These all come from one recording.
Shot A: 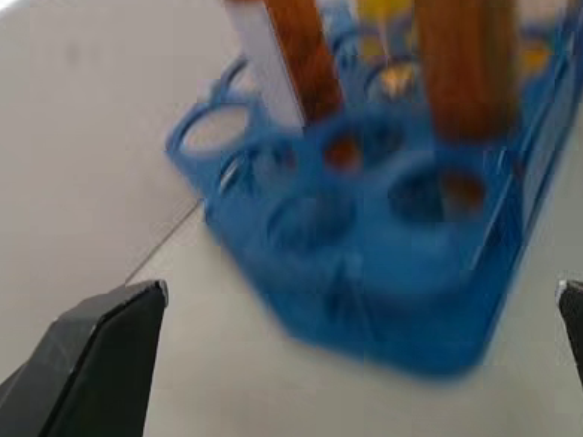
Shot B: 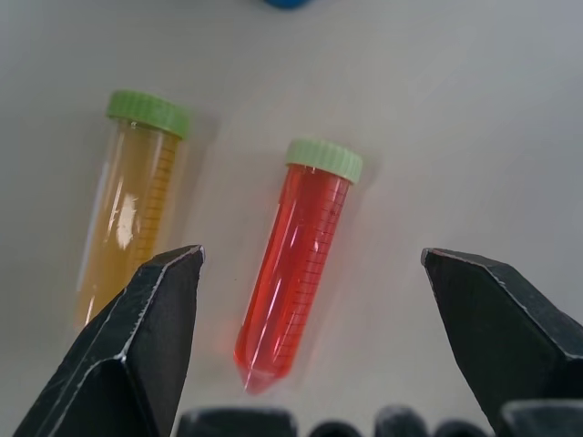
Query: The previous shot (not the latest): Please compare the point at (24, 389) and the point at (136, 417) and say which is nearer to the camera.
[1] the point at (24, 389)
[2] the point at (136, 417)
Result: 1
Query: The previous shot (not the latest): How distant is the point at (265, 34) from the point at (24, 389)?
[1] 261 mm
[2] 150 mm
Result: 2
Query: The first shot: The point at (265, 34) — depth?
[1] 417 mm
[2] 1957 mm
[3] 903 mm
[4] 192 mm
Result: 4
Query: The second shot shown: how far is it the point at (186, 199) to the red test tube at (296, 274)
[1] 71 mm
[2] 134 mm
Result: 1
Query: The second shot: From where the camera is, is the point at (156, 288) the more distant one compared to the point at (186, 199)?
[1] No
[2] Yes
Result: 1
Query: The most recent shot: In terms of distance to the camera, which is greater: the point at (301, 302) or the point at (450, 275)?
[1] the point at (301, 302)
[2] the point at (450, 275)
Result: 1
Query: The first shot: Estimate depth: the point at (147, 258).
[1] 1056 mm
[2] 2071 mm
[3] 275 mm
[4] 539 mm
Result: 3
